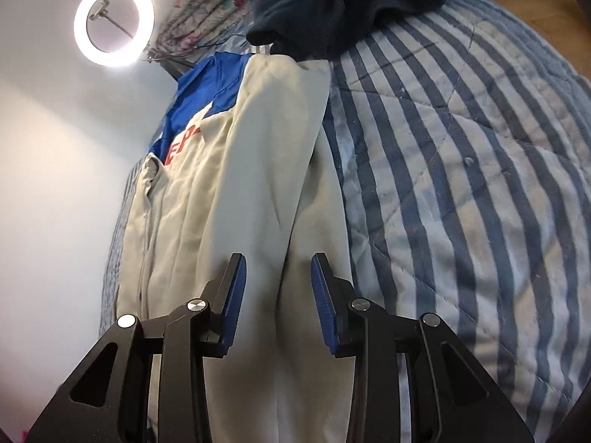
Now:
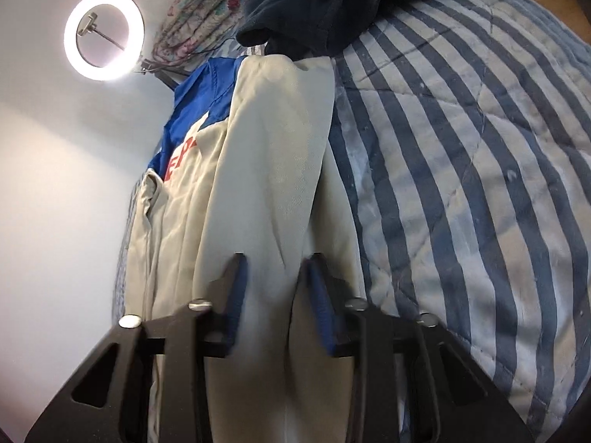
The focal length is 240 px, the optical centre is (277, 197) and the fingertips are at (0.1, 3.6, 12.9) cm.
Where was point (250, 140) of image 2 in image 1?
[255, 128]
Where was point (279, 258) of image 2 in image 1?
[276, 224]
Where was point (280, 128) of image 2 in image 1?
[282, 117]
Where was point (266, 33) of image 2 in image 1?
[273, 35]
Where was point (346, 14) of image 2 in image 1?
[346, 24]
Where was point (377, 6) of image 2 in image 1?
[373, 19]
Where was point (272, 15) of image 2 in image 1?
[281, 20]
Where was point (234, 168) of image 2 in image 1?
[240, 151]
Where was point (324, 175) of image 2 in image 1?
[319, 160]
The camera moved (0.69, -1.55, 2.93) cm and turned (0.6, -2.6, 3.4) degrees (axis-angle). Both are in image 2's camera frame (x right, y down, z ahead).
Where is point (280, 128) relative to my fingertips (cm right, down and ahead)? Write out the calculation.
Match in image 1: (282, 117)
Lens distortion: small
Without the rotation = (282, 117) rotated by (-0.6, 2.6, -3.4) degrees = (288, 119)
Disparity in y = 119 - 128 = -9 px, too small to triangulate
Depth by eye: about 14.9 cm
Right of the camera = (x - centre x) * depth / focal length = (280 - 277) * 14.9 / 240 = 0.2 cm
Down from the camera = (y - centre y) * depth / focal length = (128 - 197) * 14.9 / 240 = -4.3 cm
From the fingertips = (right, down, depth) - fingertips = (0.2, -4.3, 14.9) - (0.1, 3.6, 12.9) = (0.1, -7.9, 2.0) cm
Between the fingers? no
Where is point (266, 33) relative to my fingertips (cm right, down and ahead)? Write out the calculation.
Match in image 1: (273, 35)
Lens distortion: too large to triangulate
Depth by eye: about 23.0 cm
Right of the camera: about -1.3 cm
Down from the camera: about -18.9 cm
From the fingertips = (right, down, depth) - fingertips = (-1.3, -18.9, 23.0) - (0.1, 3.6, 12.9) = (-1.4, -22.5, 10.1) cm
Between the fingers? no
